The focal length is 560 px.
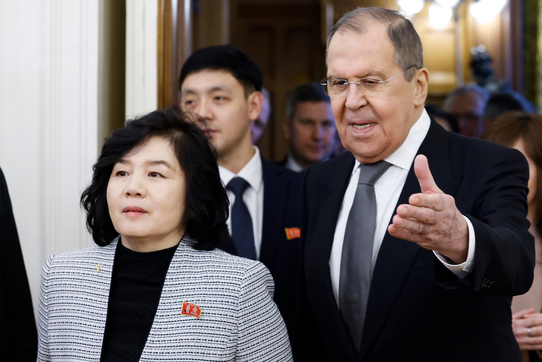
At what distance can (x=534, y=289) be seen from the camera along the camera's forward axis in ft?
7.39

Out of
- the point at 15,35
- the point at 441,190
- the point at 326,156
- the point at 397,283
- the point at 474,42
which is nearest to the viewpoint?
the point at 441,190

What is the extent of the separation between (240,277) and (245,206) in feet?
2.29

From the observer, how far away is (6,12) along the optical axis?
90.7 inches

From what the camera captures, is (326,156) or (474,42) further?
(474,42)

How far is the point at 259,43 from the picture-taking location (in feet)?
23.7

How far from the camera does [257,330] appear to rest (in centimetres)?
178

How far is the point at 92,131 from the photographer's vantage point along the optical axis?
233 centimetres

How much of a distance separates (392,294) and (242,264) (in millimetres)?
482

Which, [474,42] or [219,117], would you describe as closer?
[219,117]

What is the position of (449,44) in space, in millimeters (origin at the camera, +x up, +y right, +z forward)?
(1713, 2236, 7031)

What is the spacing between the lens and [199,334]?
1.71 metres

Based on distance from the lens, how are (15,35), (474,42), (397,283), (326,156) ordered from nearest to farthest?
(397,283), (15,35), (326,156), (474,42)

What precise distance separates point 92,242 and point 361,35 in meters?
1.38

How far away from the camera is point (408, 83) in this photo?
186 cm

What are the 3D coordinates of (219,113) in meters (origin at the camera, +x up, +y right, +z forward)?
(0.31, -0.23, 2.53)

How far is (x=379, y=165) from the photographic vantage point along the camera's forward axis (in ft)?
6.28

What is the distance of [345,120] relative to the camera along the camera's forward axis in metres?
1.89

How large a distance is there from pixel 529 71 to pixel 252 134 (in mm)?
4058

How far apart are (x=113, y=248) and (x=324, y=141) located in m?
2.15

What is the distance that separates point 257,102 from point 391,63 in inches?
40.2

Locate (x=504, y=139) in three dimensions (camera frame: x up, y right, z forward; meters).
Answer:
(0.17, 0.97, 2.32)

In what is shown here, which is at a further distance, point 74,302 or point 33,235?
point 33,235
